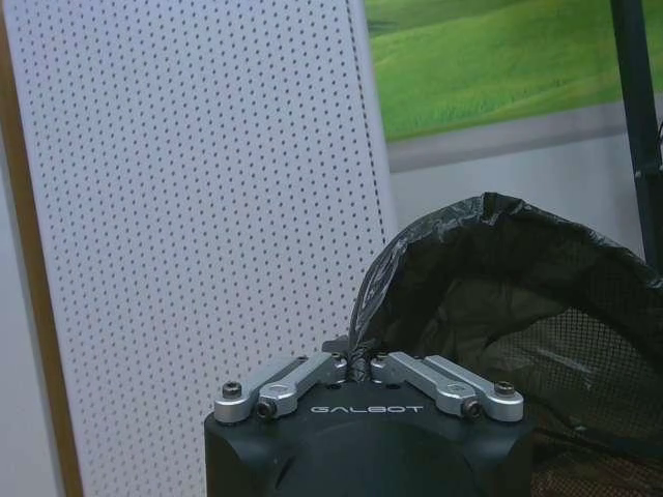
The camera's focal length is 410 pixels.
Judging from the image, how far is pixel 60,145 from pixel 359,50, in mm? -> 473 millimetres
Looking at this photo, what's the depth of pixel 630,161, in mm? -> 1036 millimetres
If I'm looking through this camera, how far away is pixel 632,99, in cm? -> 90.8 centimetres
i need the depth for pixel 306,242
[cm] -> 58.8 centimetres
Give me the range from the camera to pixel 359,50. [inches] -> 22.9 inches
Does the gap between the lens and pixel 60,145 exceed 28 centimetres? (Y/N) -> Y
